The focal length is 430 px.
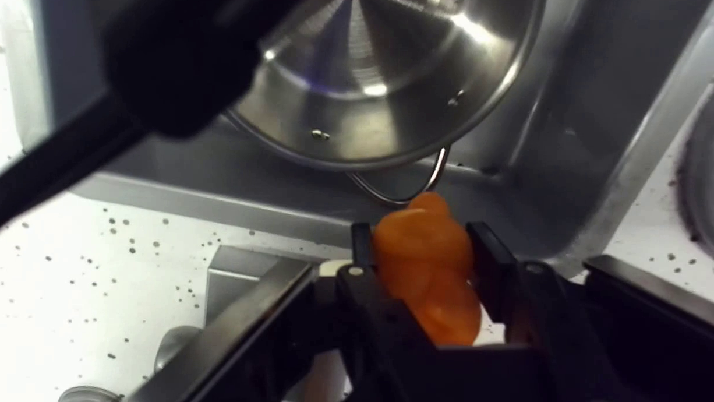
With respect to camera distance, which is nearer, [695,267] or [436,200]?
[436,200]

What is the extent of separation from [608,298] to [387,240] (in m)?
0.07

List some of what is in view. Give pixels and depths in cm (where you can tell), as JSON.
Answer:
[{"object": "dark cable", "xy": [95, 131]}, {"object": "lumpy toy", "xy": [425, 253], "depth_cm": 15.2}]

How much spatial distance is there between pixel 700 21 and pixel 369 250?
0.445 feet

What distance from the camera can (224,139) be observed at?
8.27 inches

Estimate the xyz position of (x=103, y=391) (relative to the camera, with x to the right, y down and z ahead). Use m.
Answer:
(-0.155, 0.116, 0.259)

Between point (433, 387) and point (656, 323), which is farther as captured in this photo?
point (656, 323)

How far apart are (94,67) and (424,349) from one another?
7.47 inches

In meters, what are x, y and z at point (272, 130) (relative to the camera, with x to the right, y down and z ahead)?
(-0.036, -0.030, 0.182)

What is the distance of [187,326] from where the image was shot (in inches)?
8.89

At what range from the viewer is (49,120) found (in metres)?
0.17

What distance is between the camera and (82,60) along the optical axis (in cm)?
18.3

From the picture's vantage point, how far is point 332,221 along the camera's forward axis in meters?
0.19

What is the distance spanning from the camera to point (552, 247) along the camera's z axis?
19.4 cm

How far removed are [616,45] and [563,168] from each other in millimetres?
52

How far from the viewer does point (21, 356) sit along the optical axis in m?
0.25

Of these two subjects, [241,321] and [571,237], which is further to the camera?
[571,237]

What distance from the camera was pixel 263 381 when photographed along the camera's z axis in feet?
0.31
